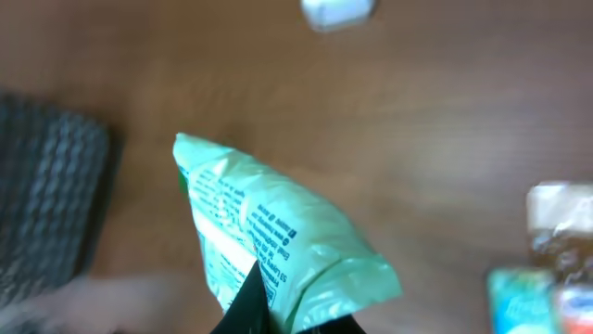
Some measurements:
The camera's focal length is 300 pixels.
Q1. what depth is the packet at [278, 236] at
Report lengths in mm. A rough figure will do.
A1. I'd estimate 82 mm.

Q2. Need to know the nearer one: the surface at [370, 153] or the surface at [561, 256].
A2. The surface at [561, 256] is closer.

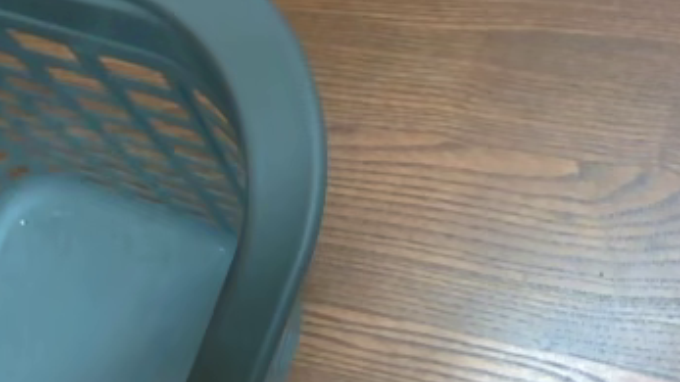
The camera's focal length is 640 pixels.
Q3. what depth is the surface at [322, 275] at
Report lengths in mm. A rough figure will do.
A3. I'd estimate 416 mm.

Q4. Need to know the nearer one: the surface at [167, 69] or the surface at [20, 259].
A4. The surface at [167, 69] is closer.

